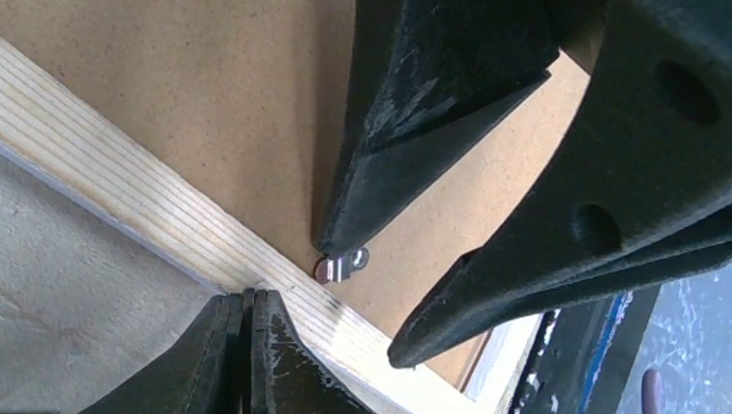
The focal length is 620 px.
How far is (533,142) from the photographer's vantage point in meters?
0.25

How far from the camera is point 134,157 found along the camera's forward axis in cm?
11.7

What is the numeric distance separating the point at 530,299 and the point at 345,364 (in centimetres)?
6.0

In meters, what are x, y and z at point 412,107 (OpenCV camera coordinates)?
(0.009, -0.021, 0.133)

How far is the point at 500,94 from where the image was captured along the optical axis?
0.15m

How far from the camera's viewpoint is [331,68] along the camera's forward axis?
16.1 cm

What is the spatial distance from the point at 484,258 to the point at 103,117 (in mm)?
76

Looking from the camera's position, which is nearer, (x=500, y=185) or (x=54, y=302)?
(x=54, y=302)

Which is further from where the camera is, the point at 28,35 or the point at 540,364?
the point at 540,364

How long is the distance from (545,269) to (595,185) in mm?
21

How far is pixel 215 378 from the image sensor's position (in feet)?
0.30

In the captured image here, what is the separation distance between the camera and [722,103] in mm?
59

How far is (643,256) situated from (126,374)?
116mm

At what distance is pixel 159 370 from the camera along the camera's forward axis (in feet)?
0.30

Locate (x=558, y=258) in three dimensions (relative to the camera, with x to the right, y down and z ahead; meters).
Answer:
(0.029, 0.008, 0.101)

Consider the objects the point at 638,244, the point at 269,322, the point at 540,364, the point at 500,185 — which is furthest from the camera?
the point at 540,364

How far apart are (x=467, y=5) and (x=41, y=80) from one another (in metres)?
0.08

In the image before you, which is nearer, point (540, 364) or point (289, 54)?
point (289, 54)

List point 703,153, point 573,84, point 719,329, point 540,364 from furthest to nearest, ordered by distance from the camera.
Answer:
point 719,329, point 540,364, point 573,84, point 703,153

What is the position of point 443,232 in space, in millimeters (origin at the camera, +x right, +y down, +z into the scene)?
(25, 9, 214)

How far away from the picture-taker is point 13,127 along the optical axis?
0.325 ft

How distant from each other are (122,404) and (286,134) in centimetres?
9.0

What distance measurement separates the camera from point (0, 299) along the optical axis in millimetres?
119
